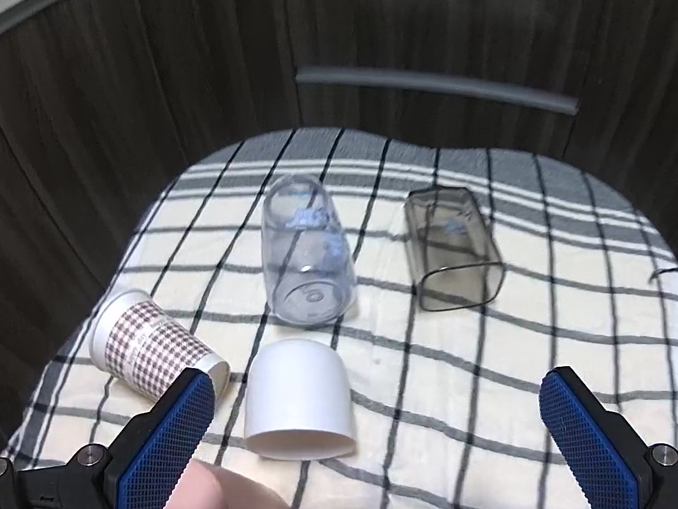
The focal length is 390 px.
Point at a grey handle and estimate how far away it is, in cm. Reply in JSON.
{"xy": [435, 88], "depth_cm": 72.2}
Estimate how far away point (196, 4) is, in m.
0.65
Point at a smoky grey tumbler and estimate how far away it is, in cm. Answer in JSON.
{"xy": [454, 248], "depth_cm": 28.4}
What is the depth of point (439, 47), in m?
0.66
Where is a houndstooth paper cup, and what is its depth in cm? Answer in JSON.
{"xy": [155, 347], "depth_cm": 22.6}
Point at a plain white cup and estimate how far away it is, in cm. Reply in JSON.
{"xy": [301, 407], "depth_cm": 19.8}
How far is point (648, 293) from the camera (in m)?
0.31
